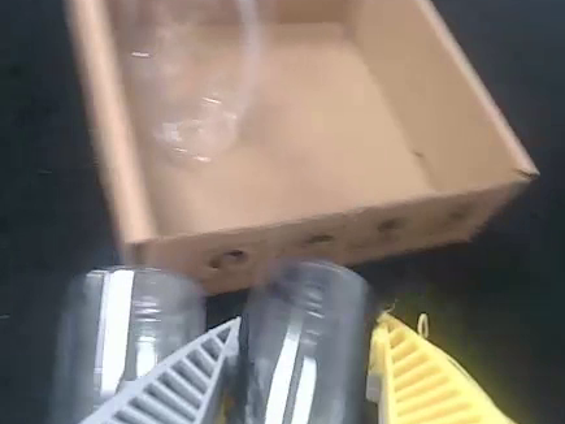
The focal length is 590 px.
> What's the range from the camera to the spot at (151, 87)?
28.8 centimetres
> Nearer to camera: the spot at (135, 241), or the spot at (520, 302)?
the spot at (135, 241)
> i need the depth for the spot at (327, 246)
22.7 centimetres
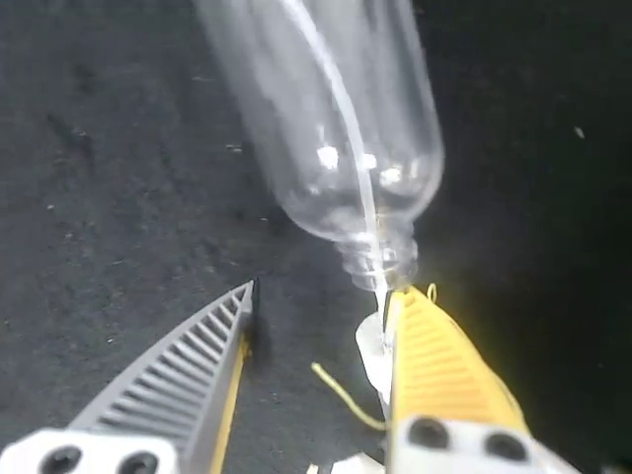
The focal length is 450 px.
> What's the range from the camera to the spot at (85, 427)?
8.1 centimetres
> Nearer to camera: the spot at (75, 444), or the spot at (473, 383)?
the spot at (75, 444)
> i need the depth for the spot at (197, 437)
8.3 centimetres
